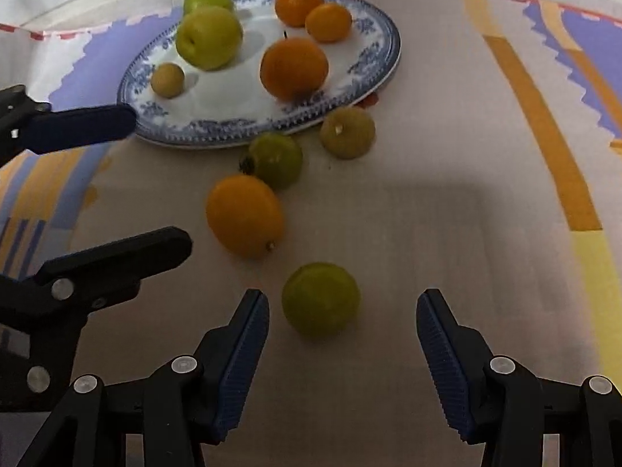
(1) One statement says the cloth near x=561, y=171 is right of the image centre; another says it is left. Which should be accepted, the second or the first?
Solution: the first
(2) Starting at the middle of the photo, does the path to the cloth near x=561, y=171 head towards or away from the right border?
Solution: towards
